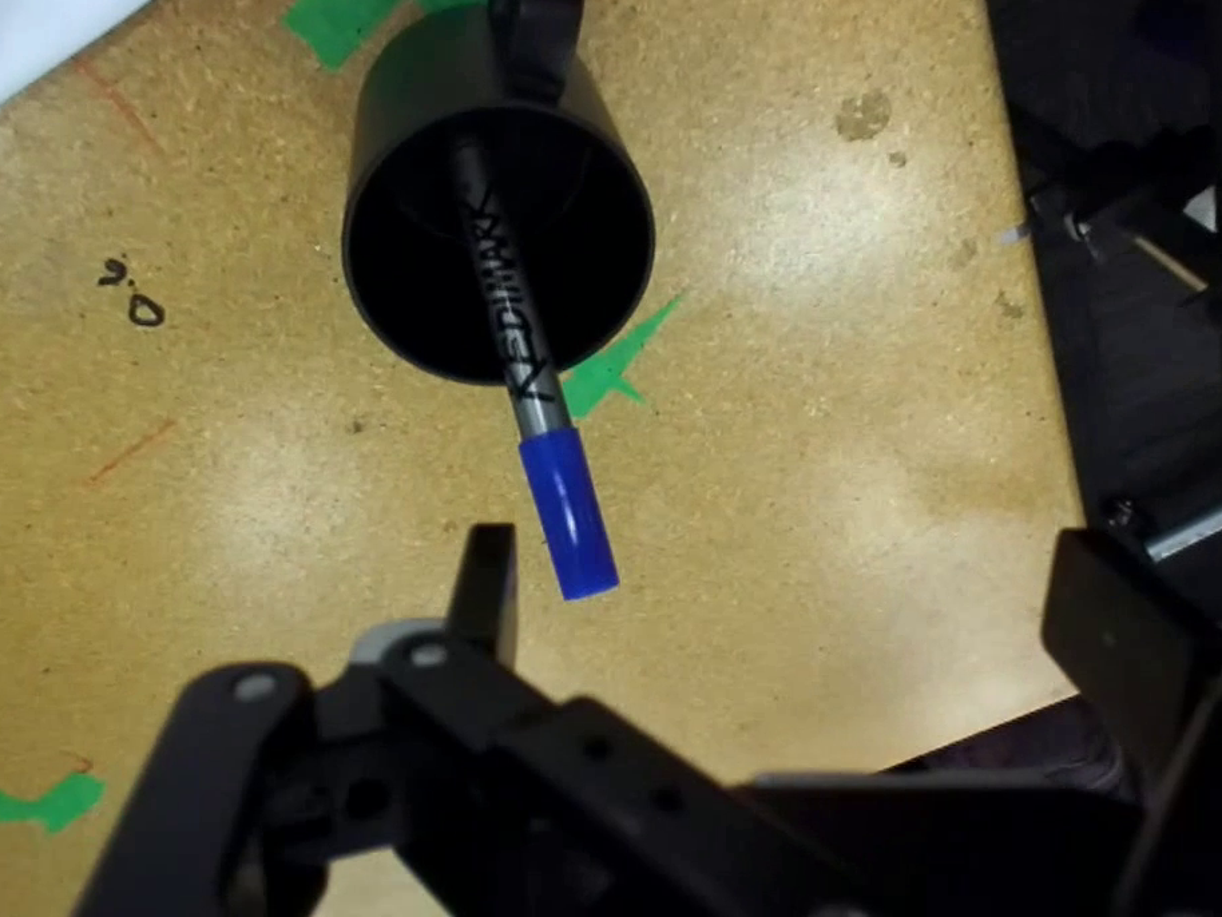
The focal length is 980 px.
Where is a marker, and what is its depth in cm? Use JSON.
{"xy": [555, 464], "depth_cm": 24.9}
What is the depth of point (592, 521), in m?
0.251
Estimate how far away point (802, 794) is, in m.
0.094
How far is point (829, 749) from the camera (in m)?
0.615
